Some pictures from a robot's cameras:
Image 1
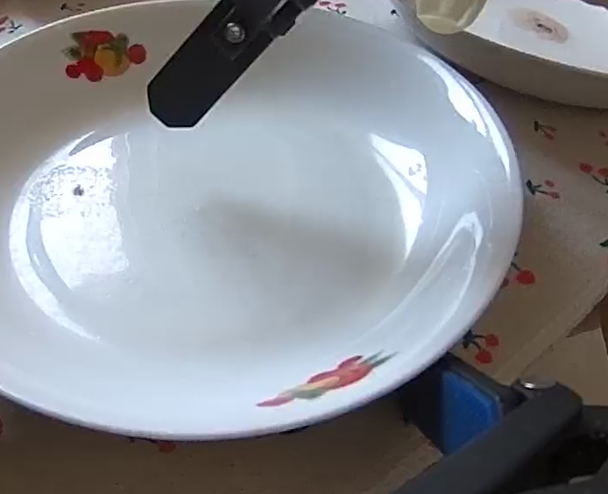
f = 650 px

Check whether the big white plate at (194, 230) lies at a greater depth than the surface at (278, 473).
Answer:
yes
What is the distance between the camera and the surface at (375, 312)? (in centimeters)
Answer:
16.3 cm
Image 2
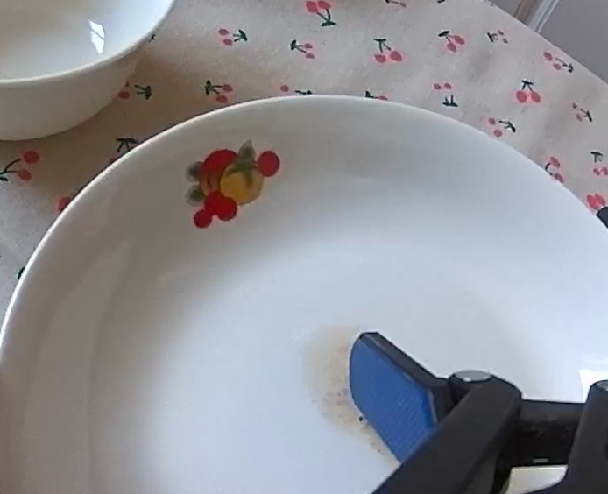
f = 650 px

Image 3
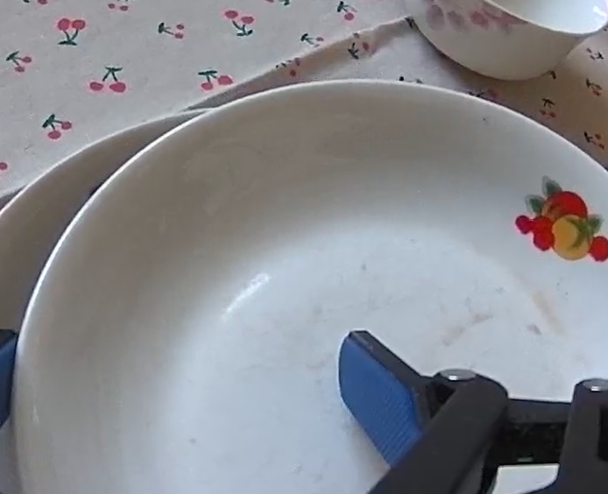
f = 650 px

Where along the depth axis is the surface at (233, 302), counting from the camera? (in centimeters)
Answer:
17.0 cm
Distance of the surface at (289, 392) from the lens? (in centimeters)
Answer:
16.1 cm
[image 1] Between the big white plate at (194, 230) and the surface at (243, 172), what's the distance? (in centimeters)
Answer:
2.9 cm
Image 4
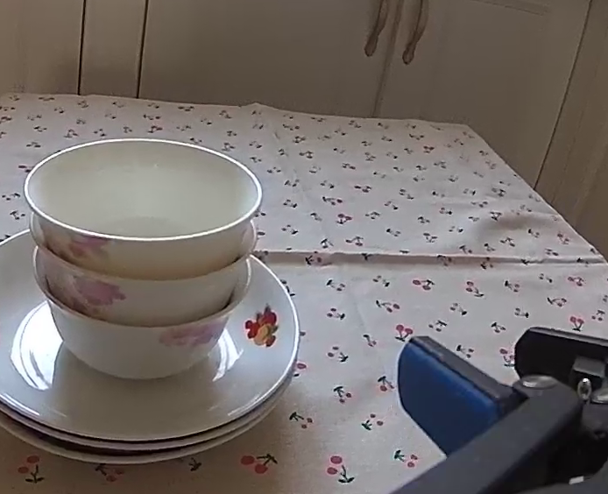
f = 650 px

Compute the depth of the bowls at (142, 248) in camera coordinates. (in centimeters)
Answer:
26.0 cm
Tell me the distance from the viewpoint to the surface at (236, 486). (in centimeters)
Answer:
30.0 cm
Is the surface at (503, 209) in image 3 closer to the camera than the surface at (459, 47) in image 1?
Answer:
yes
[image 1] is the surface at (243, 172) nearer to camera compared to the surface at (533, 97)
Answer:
yes
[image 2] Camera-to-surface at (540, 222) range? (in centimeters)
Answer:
18.7 cm
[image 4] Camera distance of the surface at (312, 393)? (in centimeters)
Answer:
36.4 cm
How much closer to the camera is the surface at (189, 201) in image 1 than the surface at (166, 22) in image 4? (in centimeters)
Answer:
66.6 cm
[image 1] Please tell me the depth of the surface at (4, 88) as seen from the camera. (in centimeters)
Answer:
20.2 cm
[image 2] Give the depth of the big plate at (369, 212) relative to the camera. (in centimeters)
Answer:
19.0 cm
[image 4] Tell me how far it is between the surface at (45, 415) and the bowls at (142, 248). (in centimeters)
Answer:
9.8 cm
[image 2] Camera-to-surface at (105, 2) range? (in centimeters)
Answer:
22.6 cm
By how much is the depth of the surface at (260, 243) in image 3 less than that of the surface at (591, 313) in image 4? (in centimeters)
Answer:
30.9 cm
